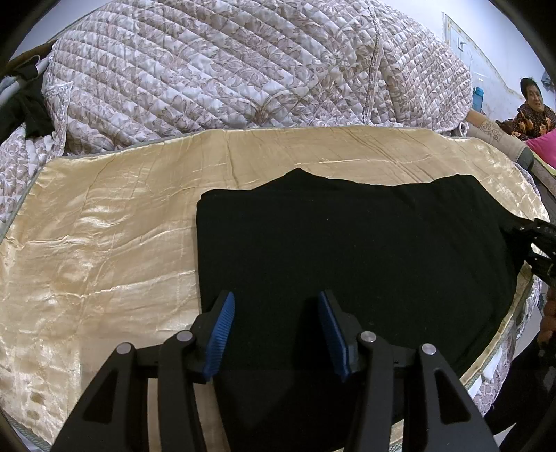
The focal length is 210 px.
[request] Where along the depth axis is the black pants at (348, 250), counting from the camera?
A. 106 millimeters
B. 149 millimeters
[reply] B
[request] Tell me the distance between the camera and the gold bedspread at (104, 243).
A. 271 millimeters
B. 172 millimeters
[reply] B
[request] How far does pixel (161, 172) lie from the point of view of this shot?
A. 499 millimeters
B. 267 millimeters
[reply] B
[request] Does pixel (402, 310) appear closer to the camera than pixel (364, 109) in this picture?
A. Yes
B. No
[reply] A
[request] is pixel (286, 308) further away than 200 millimeters from cam
A. No
B. Yes
[reply] A
[request] How far does the camera sit from pixel (279, 365)?
A. 101 millimeters
B. 31 millimeters
C. 56 millimeters
[reply] A
